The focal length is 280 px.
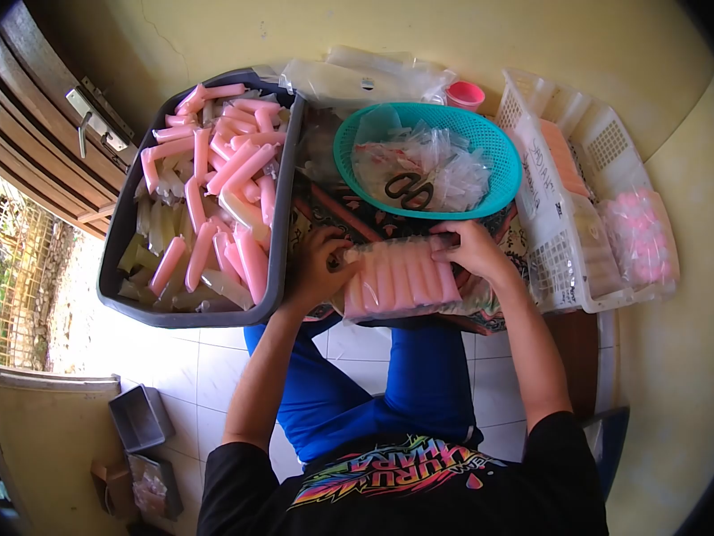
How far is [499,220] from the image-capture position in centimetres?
47.3

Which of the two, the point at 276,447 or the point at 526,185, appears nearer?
the point at 526,185

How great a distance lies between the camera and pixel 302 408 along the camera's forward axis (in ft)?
1.73

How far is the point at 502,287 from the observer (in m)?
0.35

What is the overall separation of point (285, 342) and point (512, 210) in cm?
47.6

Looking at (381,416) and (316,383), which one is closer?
(381,416)

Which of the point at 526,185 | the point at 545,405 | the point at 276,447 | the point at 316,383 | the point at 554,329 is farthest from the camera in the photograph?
the point at 276,447

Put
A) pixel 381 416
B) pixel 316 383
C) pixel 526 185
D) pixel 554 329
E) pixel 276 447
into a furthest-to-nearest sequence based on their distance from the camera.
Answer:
1. pixel 276 447
2. pixel 554 329
3. pixel 316 383
4. pixel 381 416
5. pixel 526 185

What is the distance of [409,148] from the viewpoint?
0.46 m

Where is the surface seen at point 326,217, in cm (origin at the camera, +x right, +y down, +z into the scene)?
(-5.5, -9.0, 48.8)

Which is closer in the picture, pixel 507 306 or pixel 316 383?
pixel 507 306

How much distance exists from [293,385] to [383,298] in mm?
289

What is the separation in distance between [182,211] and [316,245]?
0.26 meters

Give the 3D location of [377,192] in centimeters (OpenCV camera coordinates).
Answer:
(3.7, -13.8, 49.2)

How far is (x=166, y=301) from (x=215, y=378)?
3.366 ft

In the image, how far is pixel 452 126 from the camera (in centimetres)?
46.6

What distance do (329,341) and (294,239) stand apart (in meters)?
0.72

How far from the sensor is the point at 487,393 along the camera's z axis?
3.381 feet

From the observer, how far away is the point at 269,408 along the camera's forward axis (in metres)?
0.37

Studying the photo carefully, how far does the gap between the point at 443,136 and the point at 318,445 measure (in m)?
0.65

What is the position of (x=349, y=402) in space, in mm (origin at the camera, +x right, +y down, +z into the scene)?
(-15, 300, 567)

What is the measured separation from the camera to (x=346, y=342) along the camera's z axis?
1097 millimetres

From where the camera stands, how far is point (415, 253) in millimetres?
440
